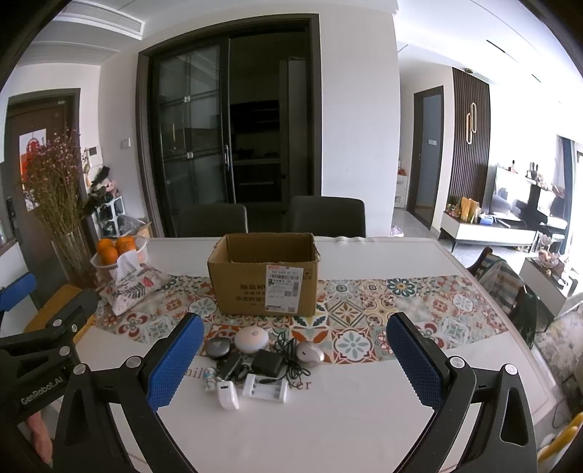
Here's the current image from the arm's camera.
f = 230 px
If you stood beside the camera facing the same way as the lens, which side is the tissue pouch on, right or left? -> left
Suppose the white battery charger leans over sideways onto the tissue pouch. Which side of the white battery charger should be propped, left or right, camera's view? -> left
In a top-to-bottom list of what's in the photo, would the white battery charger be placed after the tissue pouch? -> yes
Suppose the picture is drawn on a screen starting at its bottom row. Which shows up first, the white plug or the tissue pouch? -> the white plug
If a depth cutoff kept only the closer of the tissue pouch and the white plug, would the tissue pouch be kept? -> no
